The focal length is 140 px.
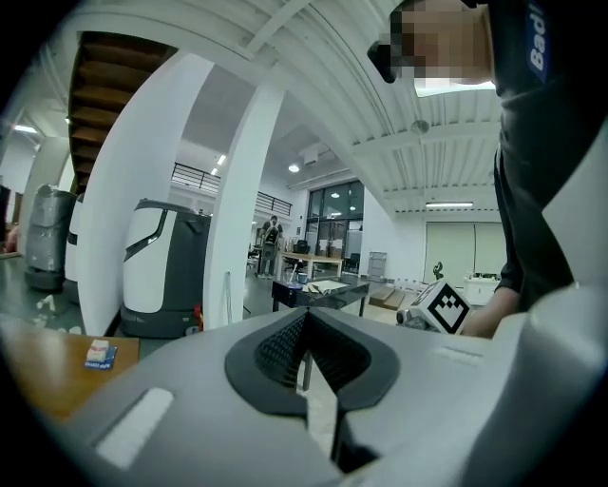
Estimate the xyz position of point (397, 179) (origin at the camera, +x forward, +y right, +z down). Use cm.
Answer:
(269.3, 199.9, -128.7)

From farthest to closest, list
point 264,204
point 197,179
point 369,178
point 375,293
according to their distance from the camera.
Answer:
point 264,204 → point 197,179 → point 375,293 → point 369,178

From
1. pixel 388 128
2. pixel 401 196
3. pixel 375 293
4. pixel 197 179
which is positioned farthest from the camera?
pixel 197 179

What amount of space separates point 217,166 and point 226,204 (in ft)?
22.197

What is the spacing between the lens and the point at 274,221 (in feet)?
11.194

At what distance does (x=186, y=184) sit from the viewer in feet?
15.442

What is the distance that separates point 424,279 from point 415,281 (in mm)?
294

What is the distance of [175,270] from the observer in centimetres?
81.3

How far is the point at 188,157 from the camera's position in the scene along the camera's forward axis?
4.560 metres

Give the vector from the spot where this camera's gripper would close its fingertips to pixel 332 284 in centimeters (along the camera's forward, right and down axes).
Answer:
(124.4, 24.7, 40.6)

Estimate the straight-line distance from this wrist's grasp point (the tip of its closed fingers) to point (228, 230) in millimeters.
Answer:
769

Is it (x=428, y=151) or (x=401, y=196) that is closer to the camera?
(x=428, y=151)

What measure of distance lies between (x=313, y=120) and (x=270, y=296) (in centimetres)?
266.4

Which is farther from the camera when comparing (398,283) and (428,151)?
(398,283)

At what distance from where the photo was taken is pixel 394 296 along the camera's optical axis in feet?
11.525

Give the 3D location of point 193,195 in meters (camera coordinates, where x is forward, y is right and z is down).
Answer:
(4.942, -4.704, -1.782)

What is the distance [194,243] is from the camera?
93.0 cm

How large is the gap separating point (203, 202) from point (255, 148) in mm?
6104

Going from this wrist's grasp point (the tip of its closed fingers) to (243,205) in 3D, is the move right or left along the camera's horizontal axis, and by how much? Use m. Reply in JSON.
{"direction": "left", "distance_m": 0.377}

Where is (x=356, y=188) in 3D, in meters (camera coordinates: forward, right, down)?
(6.086, 2.288, -2.232)

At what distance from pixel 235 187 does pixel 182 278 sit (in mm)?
784

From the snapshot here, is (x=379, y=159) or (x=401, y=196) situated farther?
(x=401, y=196)

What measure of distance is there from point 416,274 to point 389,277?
2.970ft

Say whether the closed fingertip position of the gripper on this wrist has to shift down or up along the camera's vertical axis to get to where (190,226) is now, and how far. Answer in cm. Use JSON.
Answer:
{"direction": "up", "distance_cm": 13.8}

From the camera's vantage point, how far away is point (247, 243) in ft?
2.706

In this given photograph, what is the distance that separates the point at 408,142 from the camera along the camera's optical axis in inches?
57.35

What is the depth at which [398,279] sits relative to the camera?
4305 millimetres
